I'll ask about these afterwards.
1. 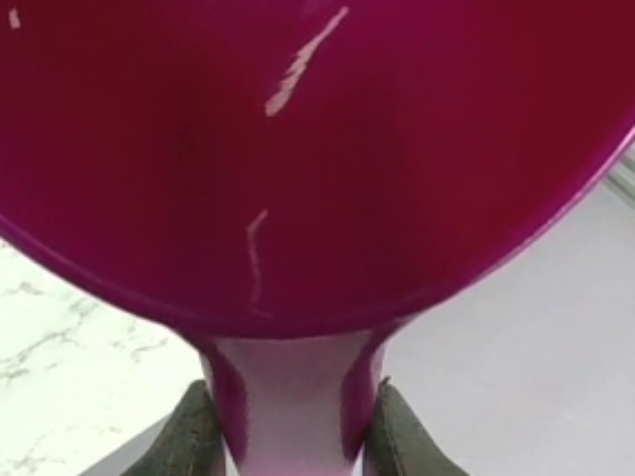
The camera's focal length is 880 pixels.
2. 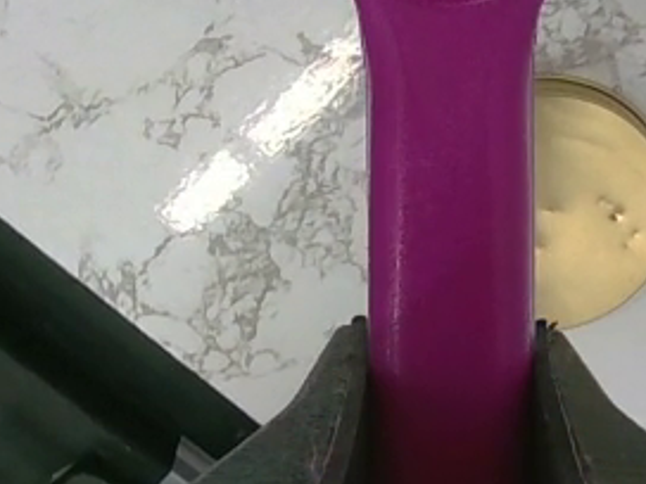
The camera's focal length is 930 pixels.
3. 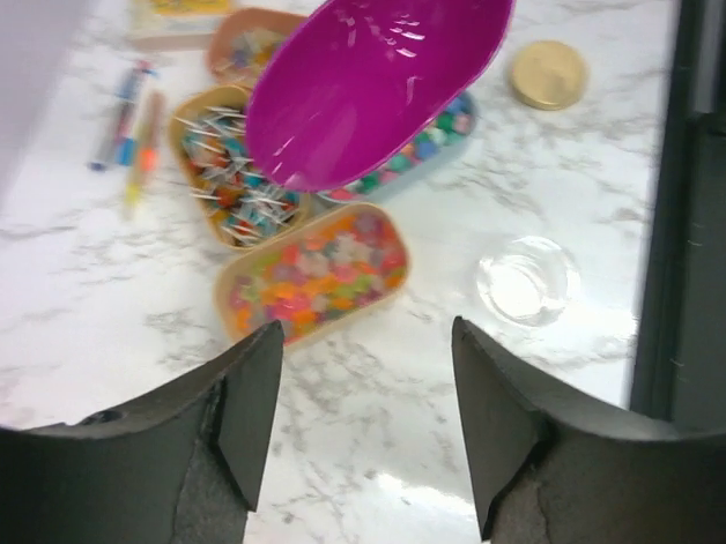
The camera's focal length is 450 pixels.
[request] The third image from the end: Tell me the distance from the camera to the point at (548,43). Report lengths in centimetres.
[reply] 6.9 centimeters
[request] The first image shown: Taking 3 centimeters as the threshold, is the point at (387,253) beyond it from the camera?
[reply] yes
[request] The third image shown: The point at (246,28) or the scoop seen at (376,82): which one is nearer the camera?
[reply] the scoop seen at (376,82)
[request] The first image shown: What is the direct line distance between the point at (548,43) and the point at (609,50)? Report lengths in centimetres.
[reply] 0.5 centimeters
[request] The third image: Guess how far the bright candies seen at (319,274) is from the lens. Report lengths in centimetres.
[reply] 45.2 centimeters
